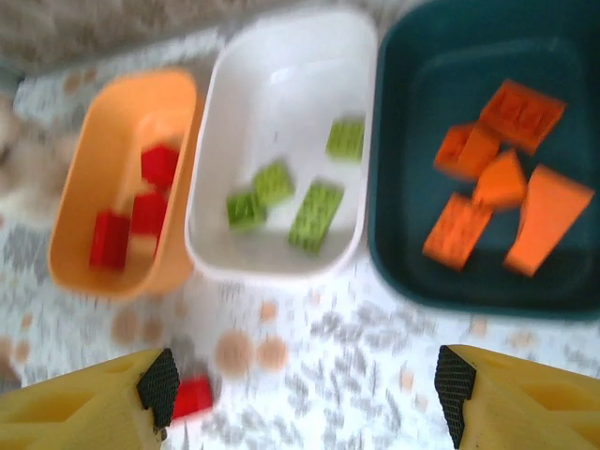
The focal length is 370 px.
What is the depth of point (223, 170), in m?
0.365
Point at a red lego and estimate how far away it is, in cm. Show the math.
Position in the image: (111, 230)
Edge pixels: (106, 267), (114, 213)
Size in the image = √((114 − 106)² + (267 − 213)²) = 55 px
Physical size ≈ 6.2 cm
Distance = focal length × physical size / size in the image = 370 × 6.2 / 55 = 41.7 cm
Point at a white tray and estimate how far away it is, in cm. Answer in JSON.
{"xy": [296, 72], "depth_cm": 38.9}
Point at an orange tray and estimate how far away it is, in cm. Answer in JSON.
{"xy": [144, 110], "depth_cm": 45.4}
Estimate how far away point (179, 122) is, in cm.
44.4
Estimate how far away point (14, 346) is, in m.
0.474
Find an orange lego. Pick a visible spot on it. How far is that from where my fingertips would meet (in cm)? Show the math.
Where the fingertips would meet: pixel (307, 364), depth ≈ 9.3 cm
Orange lego: pixel (453, 238), depth ≈ 27.7 cm
Forward = object depth − fingertip depth = 27.7 − 9.3 = 18.4 cm
Right of the fingertips ≈ 11.3 cm
Down from the fingertips ≈ -2.5 cm
Total distance = √(forward² + right² + down²) = √(18.4² + 11.3² + (-2.5)²) = 21.7 cm
